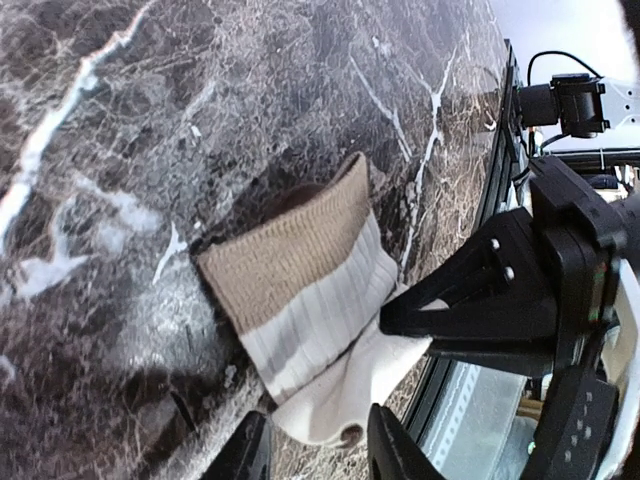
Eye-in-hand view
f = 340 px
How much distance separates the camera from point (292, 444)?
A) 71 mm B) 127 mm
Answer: B
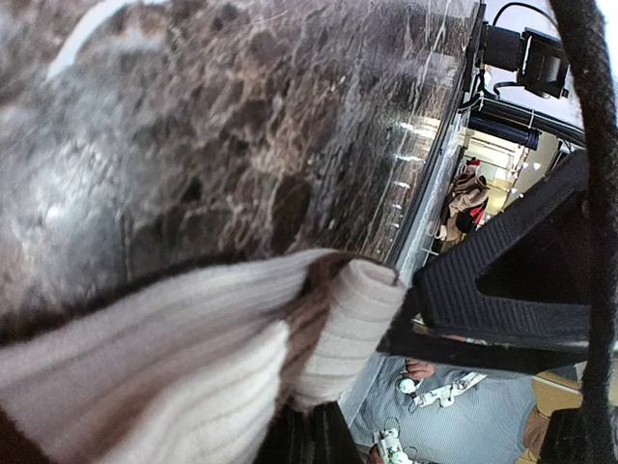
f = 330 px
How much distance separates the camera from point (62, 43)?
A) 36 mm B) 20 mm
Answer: B
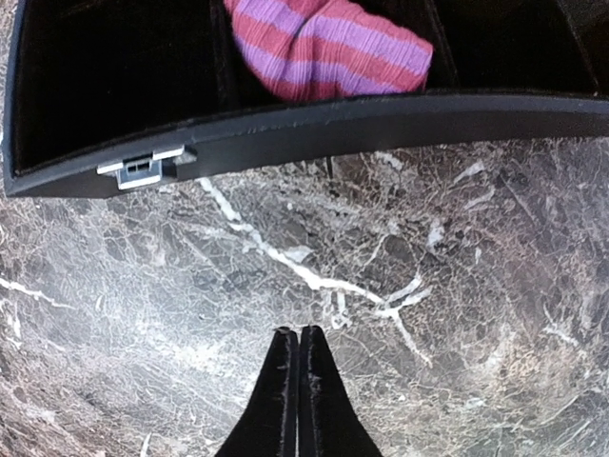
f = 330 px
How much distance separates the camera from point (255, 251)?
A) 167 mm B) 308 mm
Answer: A
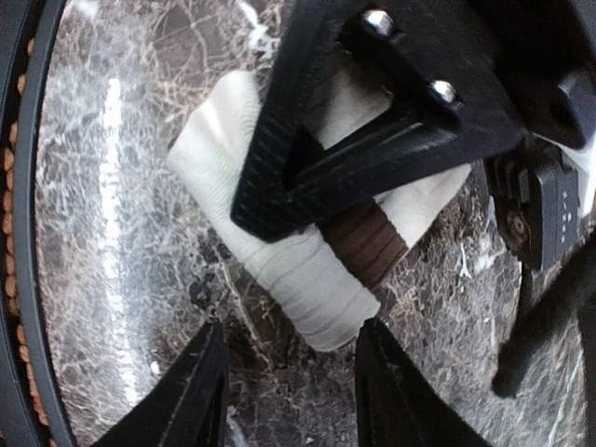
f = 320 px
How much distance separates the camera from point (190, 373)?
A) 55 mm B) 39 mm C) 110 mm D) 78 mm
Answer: A
